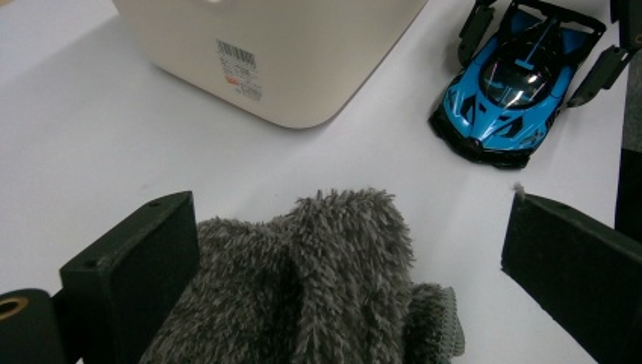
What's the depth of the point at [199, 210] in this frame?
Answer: 19.4 centimetres
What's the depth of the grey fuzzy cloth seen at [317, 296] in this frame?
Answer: 8.6 centimetres
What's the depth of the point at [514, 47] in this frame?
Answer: 23.0 centimetres
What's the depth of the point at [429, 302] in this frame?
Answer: 12.6 centimetres
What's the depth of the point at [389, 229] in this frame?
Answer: 10.4 centimetres
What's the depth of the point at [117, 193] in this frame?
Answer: 20.0 centimetres
